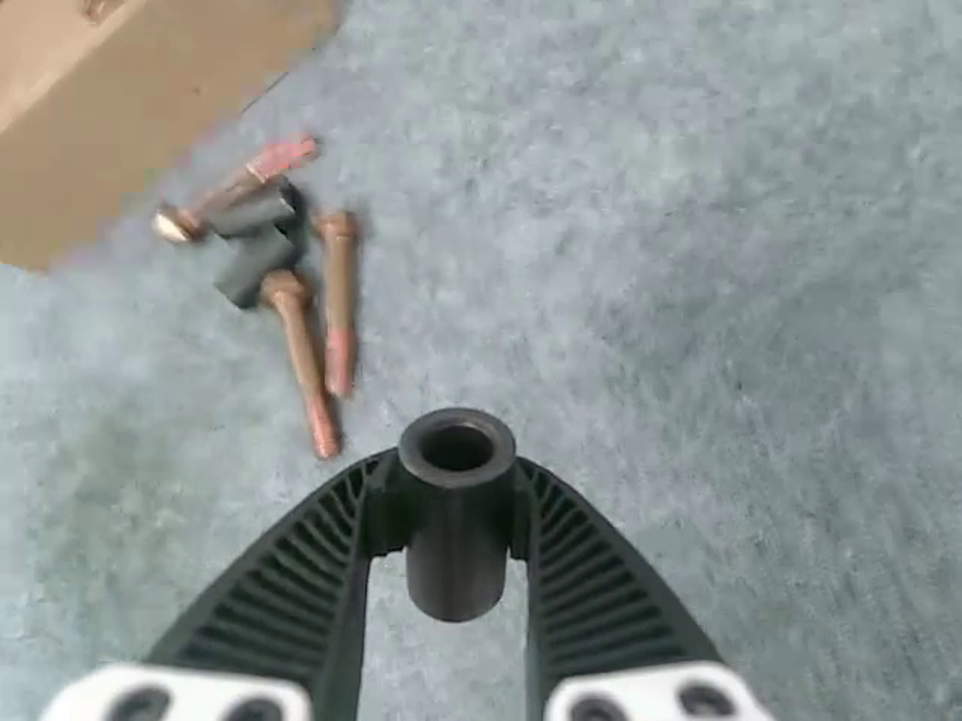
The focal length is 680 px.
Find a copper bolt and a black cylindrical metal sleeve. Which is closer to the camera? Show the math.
Copper bolt: at (286, 292), depth ~ 26.3 cm
Black cylindrical metal sleeve: at (472, 502), depth ~ 10.8 cm
Depths: 10.8 < 26.3
Closer: black cylindrical metal sleeve
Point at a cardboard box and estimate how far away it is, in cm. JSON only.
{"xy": [108, 98], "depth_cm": 26.9}
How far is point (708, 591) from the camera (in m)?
0.21
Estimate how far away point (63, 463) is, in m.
0.29
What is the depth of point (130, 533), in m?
0.27
